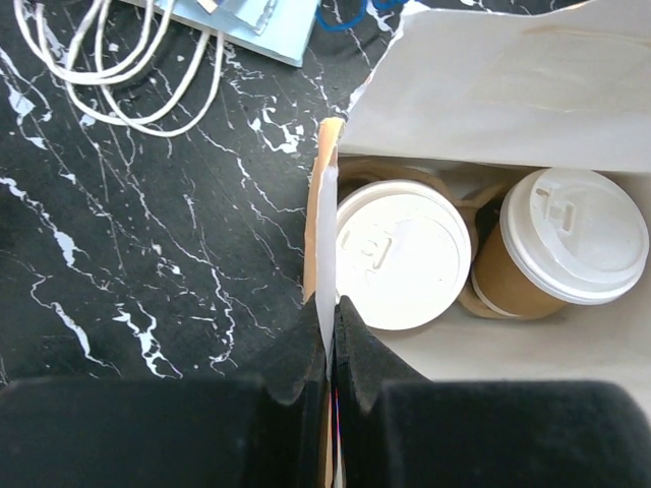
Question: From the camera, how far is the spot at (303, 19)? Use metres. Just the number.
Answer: 0.313

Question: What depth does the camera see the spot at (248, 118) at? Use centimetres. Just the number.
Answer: 34.5

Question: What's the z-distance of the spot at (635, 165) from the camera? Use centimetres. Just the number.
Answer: 21.5

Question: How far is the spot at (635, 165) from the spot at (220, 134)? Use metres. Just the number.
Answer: 0.274

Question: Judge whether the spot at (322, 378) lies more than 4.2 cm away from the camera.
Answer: Yes.

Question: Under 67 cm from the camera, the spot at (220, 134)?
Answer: Yes.

